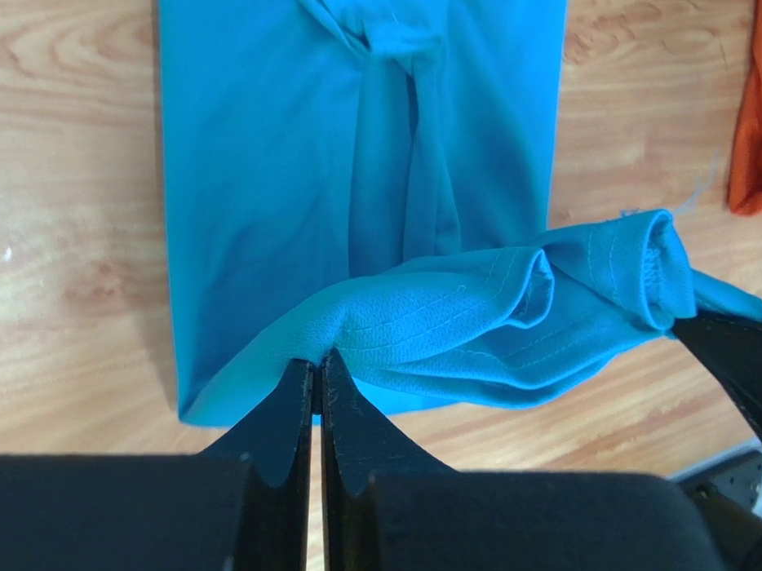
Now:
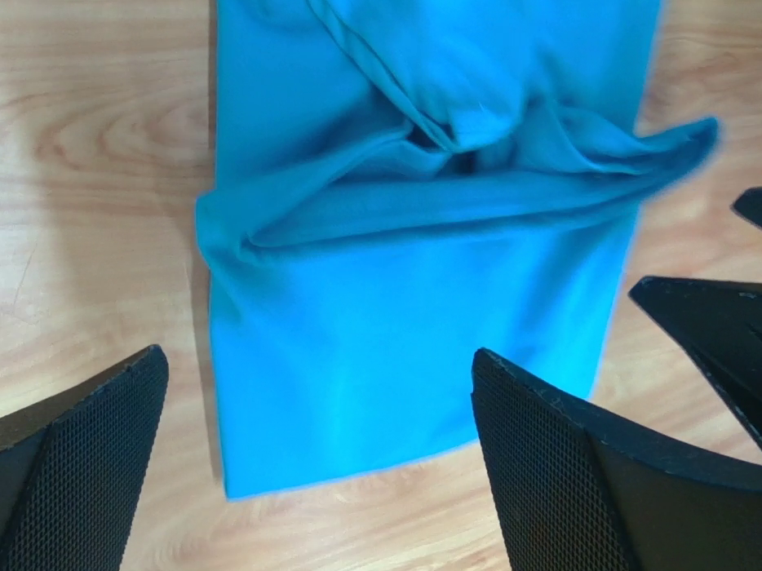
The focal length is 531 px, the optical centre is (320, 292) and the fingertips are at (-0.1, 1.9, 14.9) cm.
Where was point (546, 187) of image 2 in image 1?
[466, 101]
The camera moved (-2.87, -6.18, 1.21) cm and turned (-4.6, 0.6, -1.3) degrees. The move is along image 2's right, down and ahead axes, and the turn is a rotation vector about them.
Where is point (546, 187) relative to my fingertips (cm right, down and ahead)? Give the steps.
Match in image 1: (466, 101)
Lens distortion: small
With the camera's turn undone = (466, 101) rotated by (4.6, -0.6, 1.3) degrees = (470, 55)
Disparity in y = 55 − 187 = -132 px
Pixels from centre = 55 − 292 = -237 px
Depth = (focal length × move down − pixels from centre × move ahead) ÷ disparity = (531 × (-6.18) − (-237) × 1.21) ÷ (-132) = (-3281.58 − (-286.77)) ÷ (-132) = -2994.81 ÷ (-132) = 22.7 cm
Right of the camera = (x − centre x) × depth ÷ focal length = (546 − 320) × 22.7 ÷ 531 = 9.7 cm
Down from the camera = (y − centre y) × depth ÷ focal length = (187 − 292) × 22.7 ÷ 531 = -4.5 cm
From the fingertips = (right, down, depth) − fingertips = (9.7, -4.5, 22.7) − (-0.1, 1.9, 14.9) = (9.8, -6.4, 7.8) cm
Between the fingers? no
